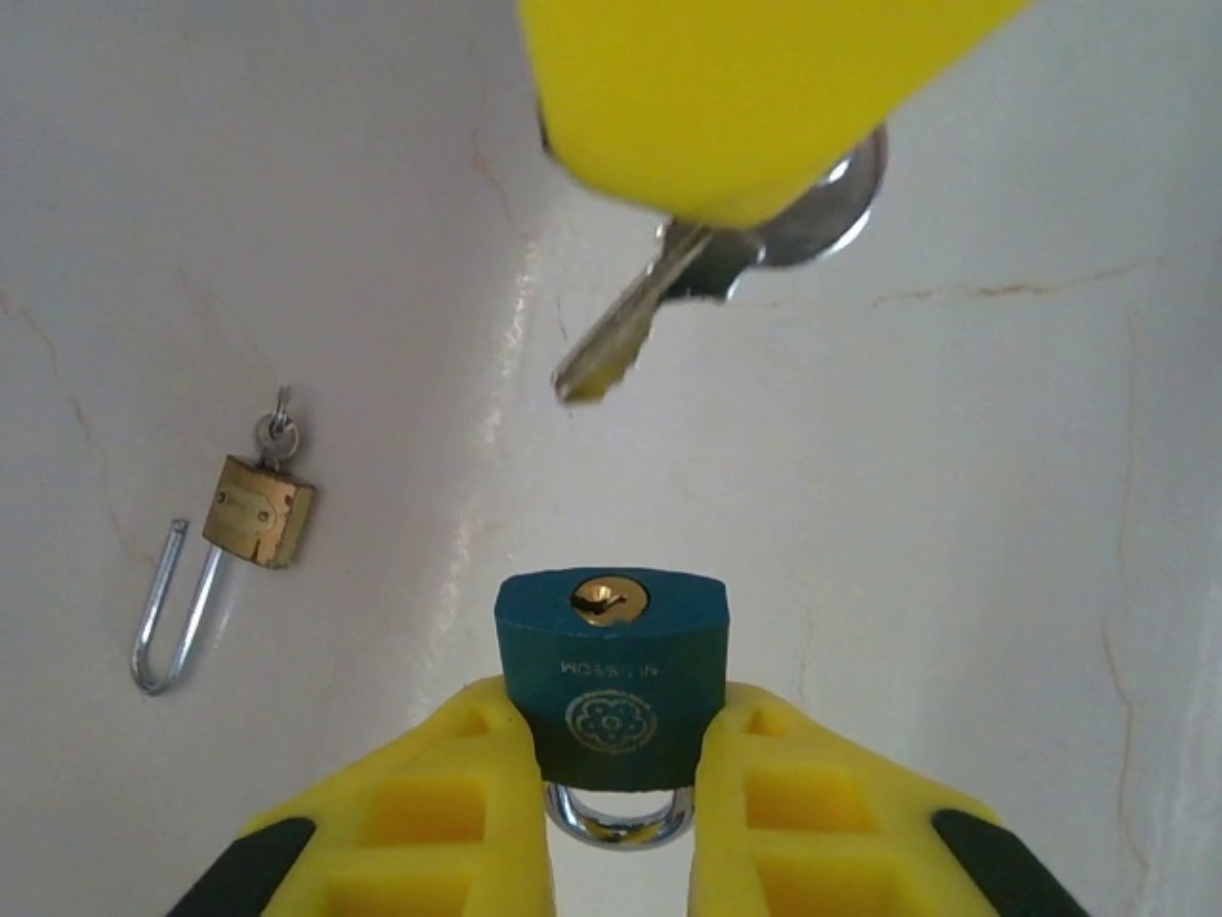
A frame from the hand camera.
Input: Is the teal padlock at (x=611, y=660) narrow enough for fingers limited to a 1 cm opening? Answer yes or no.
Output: No.
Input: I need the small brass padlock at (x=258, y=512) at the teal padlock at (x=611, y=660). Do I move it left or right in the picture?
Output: Right.
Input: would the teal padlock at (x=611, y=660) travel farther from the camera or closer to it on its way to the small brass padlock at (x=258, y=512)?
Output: Farther.
